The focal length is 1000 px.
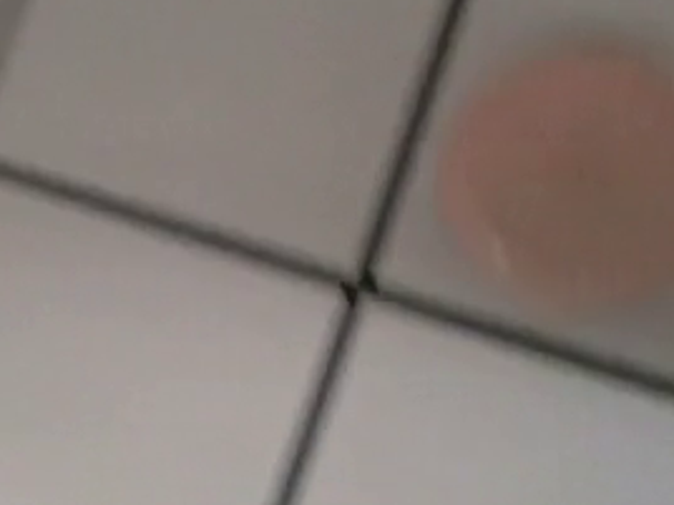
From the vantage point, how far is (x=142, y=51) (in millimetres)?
224

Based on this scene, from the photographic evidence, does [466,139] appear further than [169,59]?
No

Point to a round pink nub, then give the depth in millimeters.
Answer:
[582,169], 192 millimeters

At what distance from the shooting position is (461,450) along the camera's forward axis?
20.4cm

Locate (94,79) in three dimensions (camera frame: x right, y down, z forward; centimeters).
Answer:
(-5.6, -4.0, 22.4)

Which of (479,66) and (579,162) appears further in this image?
(479,66)

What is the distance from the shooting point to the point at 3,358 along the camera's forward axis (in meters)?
0.216

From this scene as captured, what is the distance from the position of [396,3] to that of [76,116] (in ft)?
0.246

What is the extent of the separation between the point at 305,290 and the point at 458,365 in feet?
0.113

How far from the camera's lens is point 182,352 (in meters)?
0.212

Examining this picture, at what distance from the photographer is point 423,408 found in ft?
0.675

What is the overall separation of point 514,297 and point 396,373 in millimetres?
28

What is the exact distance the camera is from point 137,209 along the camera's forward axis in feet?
0.715

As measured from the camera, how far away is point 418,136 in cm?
21.4

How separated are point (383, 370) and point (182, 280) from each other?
4.7cm

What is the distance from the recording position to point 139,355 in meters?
0.213

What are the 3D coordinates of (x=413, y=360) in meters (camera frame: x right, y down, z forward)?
(0.015, 0.022, 0.207)
